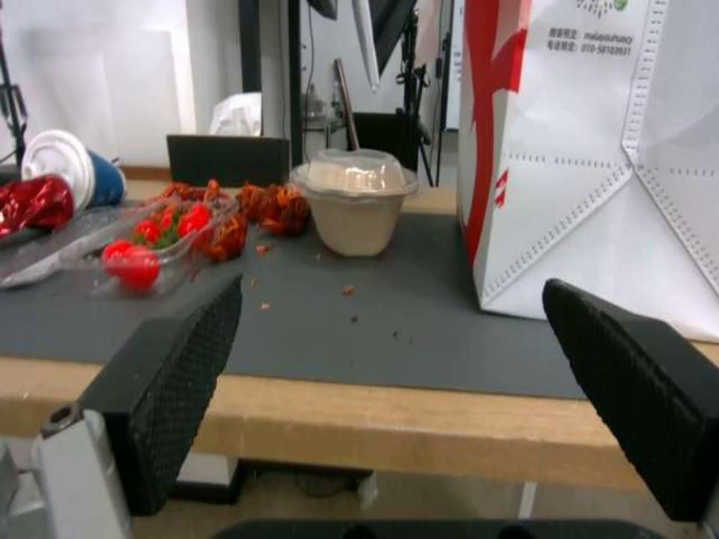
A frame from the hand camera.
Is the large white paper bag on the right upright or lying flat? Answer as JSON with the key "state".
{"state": "upright"}
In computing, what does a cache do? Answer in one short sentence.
It stores frequently used data so it can be accessed faster.
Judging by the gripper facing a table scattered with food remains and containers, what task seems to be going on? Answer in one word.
Cleaning
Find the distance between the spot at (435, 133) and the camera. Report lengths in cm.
254.3 centimeters
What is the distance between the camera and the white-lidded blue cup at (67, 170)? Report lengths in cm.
51.0 centimeters
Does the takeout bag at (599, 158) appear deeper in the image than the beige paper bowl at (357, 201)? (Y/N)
N
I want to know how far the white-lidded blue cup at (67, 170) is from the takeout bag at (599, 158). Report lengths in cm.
64.1 centimeters
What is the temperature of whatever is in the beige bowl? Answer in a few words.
Can't tell from a photo
